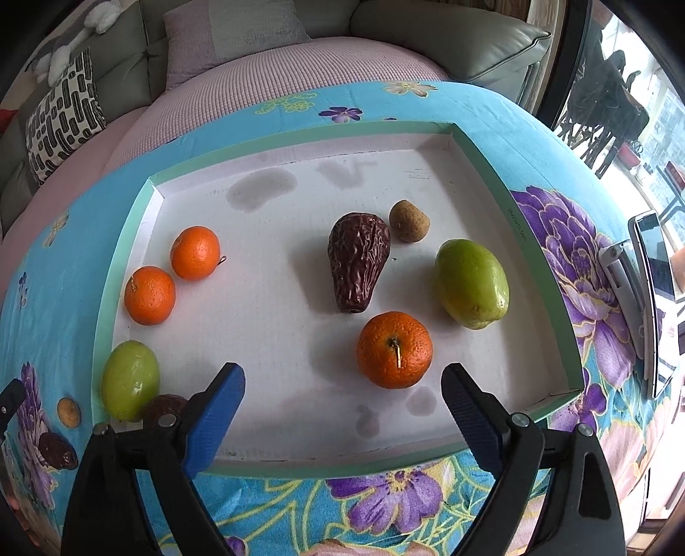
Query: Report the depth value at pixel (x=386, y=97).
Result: around 0.262 m
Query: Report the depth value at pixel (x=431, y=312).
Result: around 0.143 m
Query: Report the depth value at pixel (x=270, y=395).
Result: around 0.129 m
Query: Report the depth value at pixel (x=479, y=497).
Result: around 0.097 m
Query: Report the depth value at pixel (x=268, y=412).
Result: around 0.126 m
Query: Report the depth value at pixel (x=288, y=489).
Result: around 0.108 m
